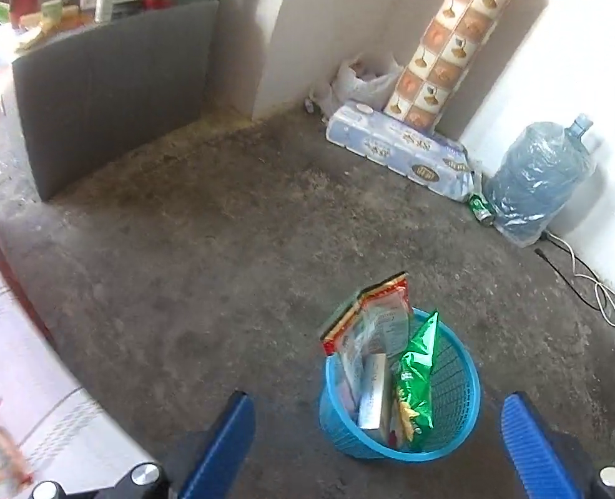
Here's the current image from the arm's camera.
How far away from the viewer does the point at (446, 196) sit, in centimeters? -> 121.3 cm.
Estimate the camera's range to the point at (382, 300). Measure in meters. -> 0.558 m.
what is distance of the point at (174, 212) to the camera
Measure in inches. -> 35.8 in.
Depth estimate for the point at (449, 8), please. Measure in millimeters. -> 966 mm.
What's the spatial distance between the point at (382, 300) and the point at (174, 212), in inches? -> 23.2 in.
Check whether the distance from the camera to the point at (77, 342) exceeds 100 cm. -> No.
